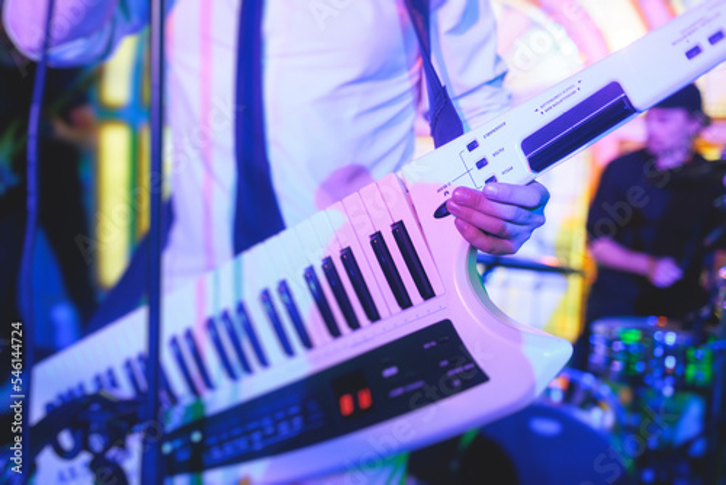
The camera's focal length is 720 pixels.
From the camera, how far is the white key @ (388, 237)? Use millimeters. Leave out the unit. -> 724
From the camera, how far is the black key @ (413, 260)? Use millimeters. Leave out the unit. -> 716
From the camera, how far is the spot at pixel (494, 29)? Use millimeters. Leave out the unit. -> 751
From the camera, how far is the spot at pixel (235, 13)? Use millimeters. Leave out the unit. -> 826
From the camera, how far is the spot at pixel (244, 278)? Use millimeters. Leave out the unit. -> 805
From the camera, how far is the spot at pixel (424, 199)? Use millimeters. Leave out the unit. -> 704
